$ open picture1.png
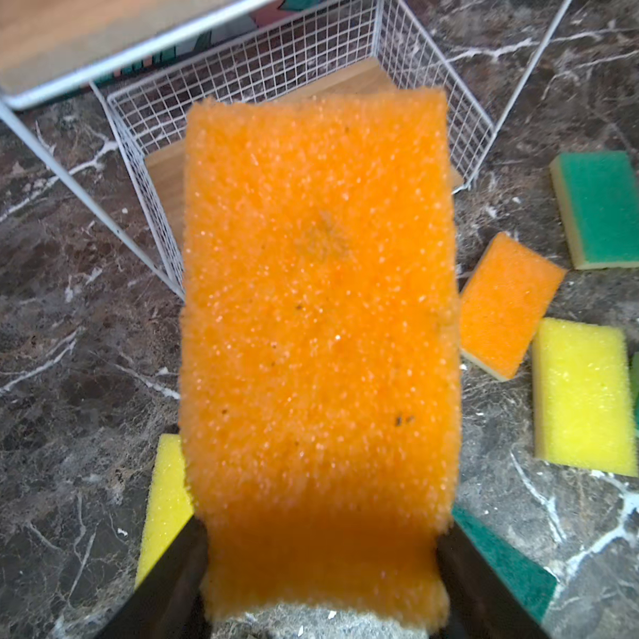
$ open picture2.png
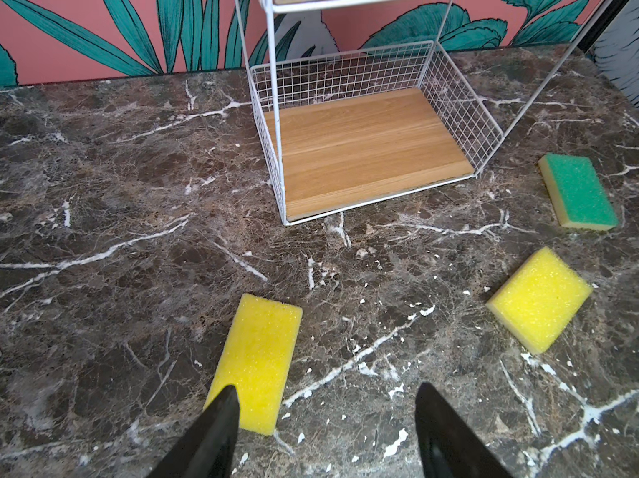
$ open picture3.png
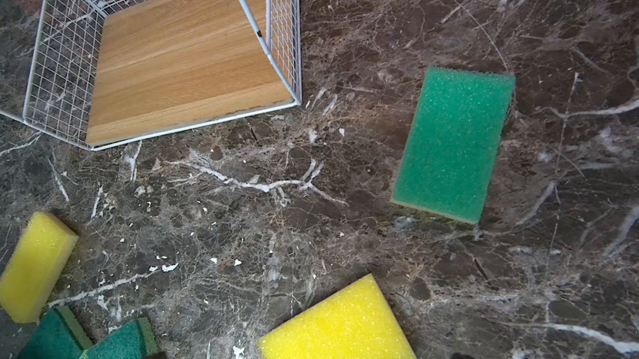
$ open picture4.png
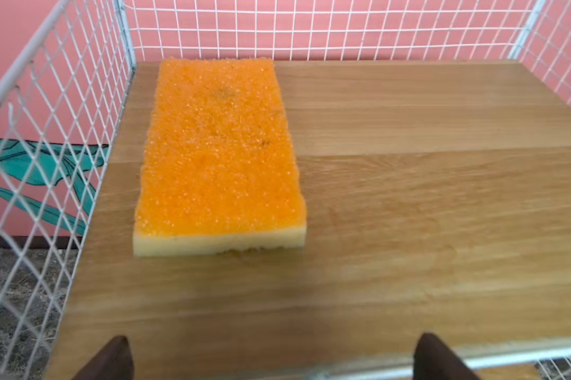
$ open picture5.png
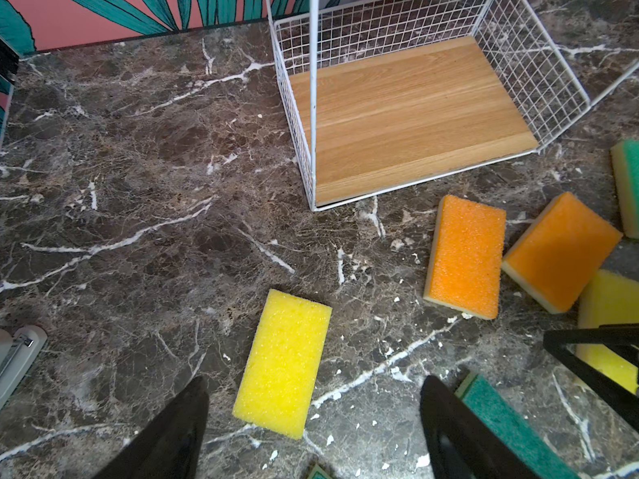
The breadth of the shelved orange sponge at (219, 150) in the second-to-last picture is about 2.6 in.
